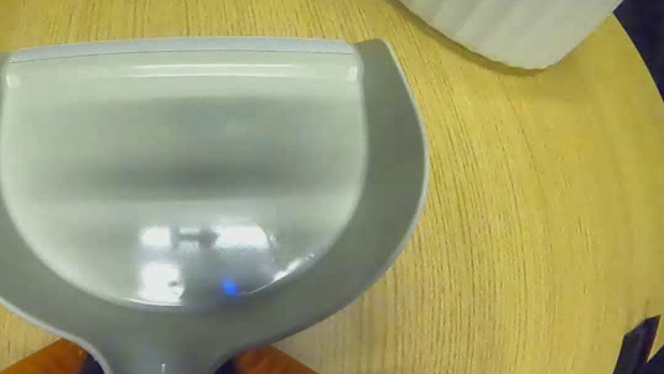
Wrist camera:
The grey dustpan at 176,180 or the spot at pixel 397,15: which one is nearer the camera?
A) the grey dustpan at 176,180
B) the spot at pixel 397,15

A

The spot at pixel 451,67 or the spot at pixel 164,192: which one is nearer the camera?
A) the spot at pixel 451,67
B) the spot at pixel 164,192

B

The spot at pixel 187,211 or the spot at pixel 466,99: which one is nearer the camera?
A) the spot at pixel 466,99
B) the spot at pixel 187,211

B

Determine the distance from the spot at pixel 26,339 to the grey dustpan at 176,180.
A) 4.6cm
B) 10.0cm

B

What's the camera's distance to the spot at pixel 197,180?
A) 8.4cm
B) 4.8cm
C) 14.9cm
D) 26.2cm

C

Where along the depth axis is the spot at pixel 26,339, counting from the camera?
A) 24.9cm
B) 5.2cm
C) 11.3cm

C

